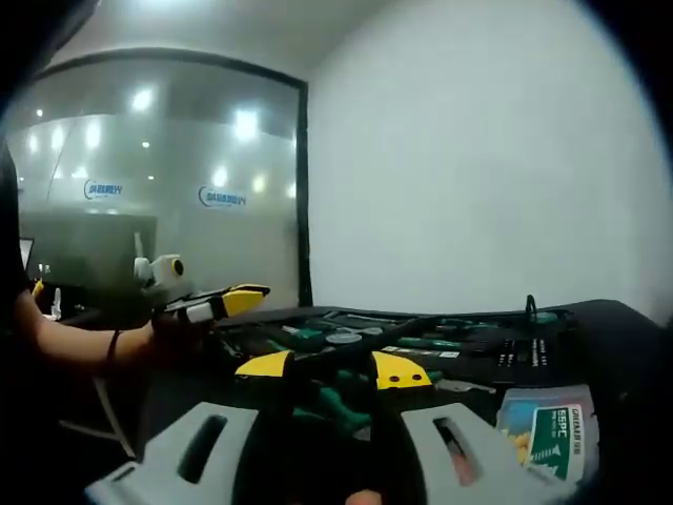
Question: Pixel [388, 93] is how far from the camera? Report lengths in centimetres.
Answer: 74.4

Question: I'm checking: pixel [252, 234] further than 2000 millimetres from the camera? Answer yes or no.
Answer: no

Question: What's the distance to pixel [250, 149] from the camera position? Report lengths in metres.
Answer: 1.059

